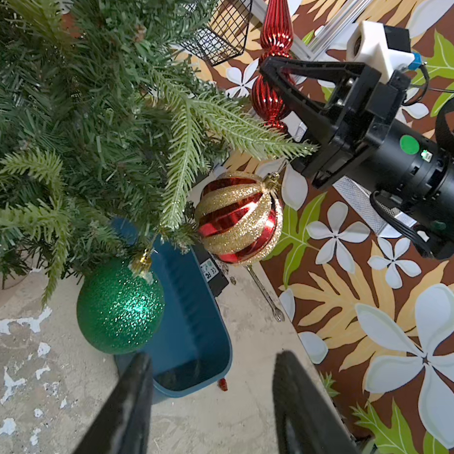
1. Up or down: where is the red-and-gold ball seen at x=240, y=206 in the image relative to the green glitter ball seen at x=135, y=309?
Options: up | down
up
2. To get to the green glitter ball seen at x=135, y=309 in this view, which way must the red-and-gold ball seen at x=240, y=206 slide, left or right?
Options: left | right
left
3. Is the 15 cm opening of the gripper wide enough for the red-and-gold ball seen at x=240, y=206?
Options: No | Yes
Yes
